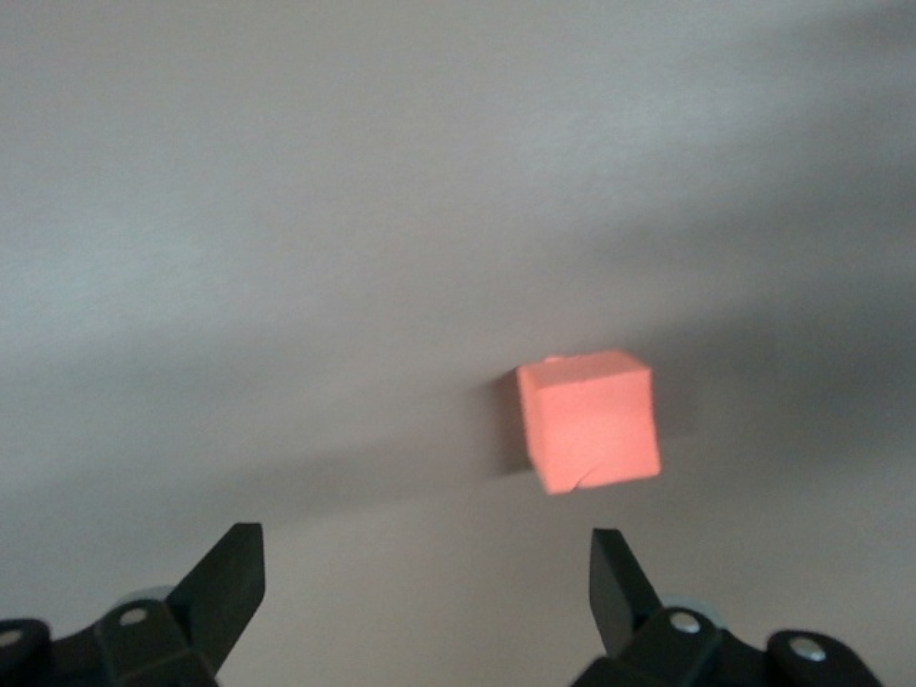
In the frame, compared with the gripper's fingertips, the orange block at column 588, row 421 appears higher.
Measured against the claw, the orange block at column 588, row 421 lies right.
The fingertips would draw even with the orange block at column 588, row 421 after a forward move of 13 cm.
